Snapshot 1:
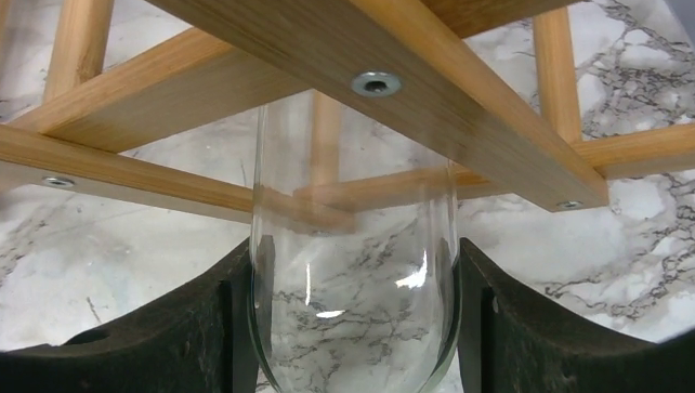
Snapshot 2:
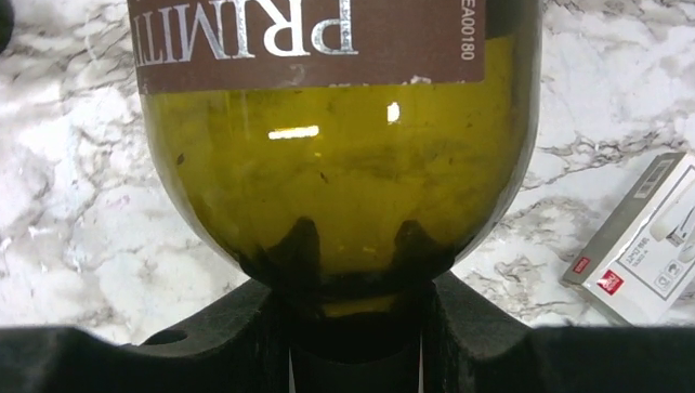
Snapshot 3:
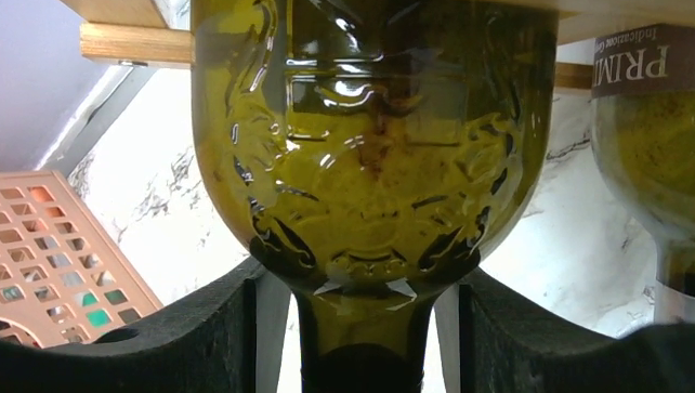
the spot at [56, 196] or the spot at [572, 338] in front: The spot at [572, 338]
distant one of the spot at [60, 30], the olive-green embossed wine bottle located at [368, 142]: The spot at [60, 30]
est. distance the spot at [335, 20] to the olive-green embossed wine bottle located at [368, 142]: 0.02 m
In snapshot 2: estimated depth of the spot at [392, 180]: 0.07 m
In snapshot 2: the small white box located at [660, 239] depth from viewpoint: 0.28 m
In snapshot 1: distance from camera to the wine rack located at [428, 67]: 0.07 m
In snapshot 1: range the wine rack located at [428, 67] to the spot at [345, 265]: 0.06 m
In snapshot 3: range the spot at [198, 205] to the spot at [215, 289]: 0.27 m
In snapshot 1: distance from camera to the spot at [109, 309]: 0.21 m
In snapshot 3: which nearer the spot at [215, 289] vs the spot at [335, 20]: The spot at [335, 20]
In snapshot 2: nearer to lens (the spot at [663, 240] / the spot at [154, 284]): The spot at [663, 240]
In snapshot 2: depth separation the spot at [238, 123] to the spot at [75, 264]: 0.27 m
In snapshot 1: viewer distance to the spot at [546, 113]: 0.15 m
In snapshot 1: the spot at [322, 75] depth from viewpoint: 0.07 m
